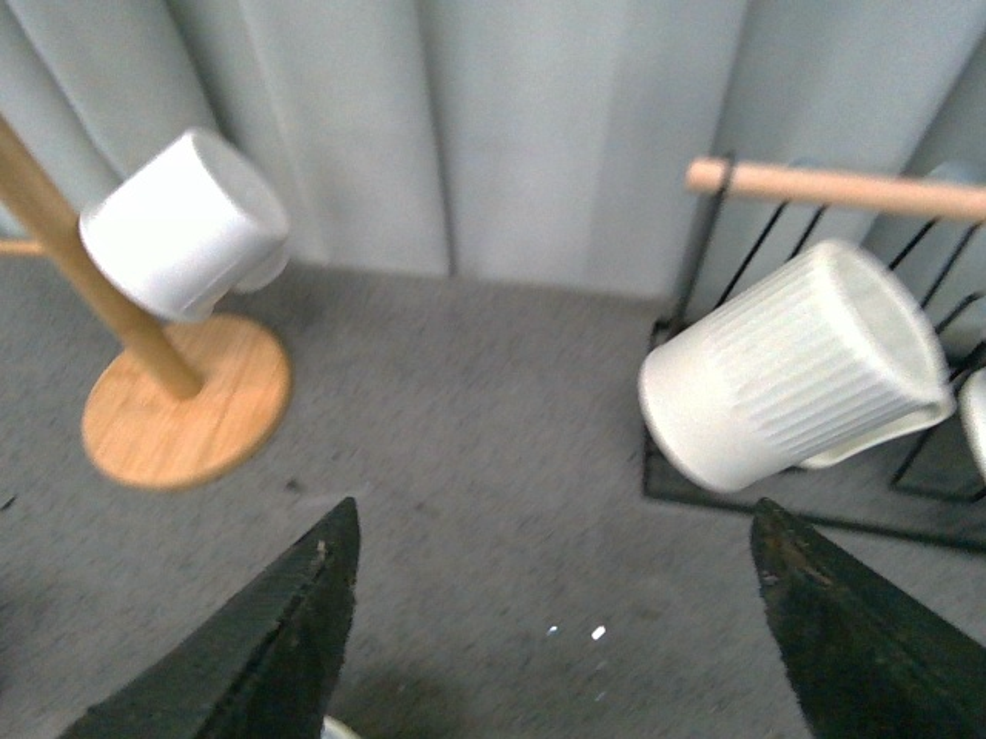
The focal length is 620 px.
Centering the tool tip on the cup @ (820, 365) calls for a sideways translation of 11.3 cm to the right.
In the pointing direction, the distance still to close between the jaws and the cup @ (820, 365) is 12.3 cm.
